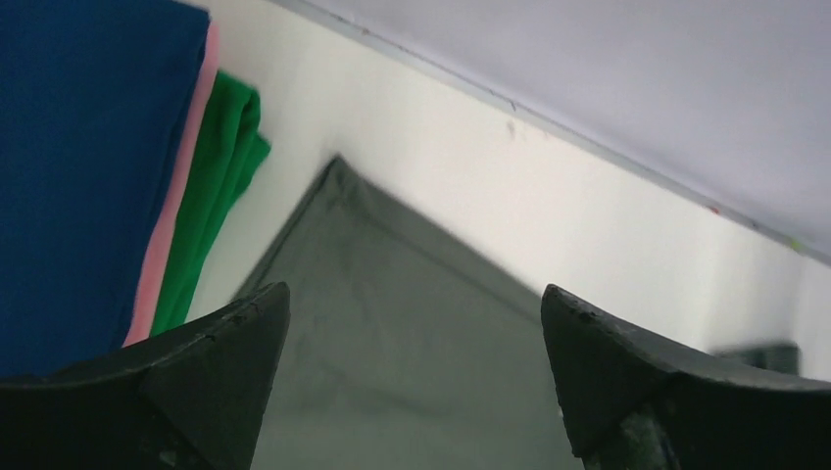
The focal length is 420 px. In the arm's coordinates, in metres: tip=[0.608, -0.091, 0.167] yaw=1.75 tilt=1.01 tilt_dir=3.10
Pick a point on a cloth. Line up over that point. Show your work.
Cloth: at (157, 252)
Where the gripper would land: (343, 287)
Error right in the picture ≈ -0.096 m
Error up in the picture ≈ 0.017 m
Picture right, in the arm's axes = (cos(yaw), sin(yaw)) = (cos(1.75), sin(1.75)) = (-0.178, 0.984)
Picture up, in the arm's axes = (-sin(yaw), cos(yaw)) = (-0.984, -0.178)
Move = error right × picture right + error up × picture up = -0.096 × (-0.178, 0.984) + 0.017 × (-0.984, -0.178) = (0.000, -0.097) m
Target = tip + move = (0.608, -0.091) + (0.000, -0.097) = (0.608, -0.188) m
Distance to move = √(0.000² + (-0.097)²) = 0.097 m
Already lined up (within 0.02 m)? 0.097 ≥ 0.02, so no
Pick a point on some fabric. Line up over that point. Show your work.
Fabric: at (102, 56)
Where the gripper would land: (343, 287)
Error right in the picture ≈ -0.118 m
Error up in the picture ≈ 0.099 m
Picture right, in the arm's axes = (cos(yaw), sin(yaw)) = (cos(1.75), sin(1.75)) = (-0.178, 0.984)
Picture up, in the arm's axes = (-sin(yaw), cos(yaw)) = (-0.984, -0.178)
Move = error right × picture right + error up × picture up = -0.118 × (-0.178, 0.984) + 0.099 × (-0.984, -0.178) = (-0.076, -0.134) m
Target = tip + move = (0.608, -0.091) + (-0.076, -0.134) = (0.532, -0.225) m
Distance to move = √((-0.076)² + (-0.134)²) = 0.154 m
Already lined up (within 0.02 m)? 0.154 ≥ 0.02, so no
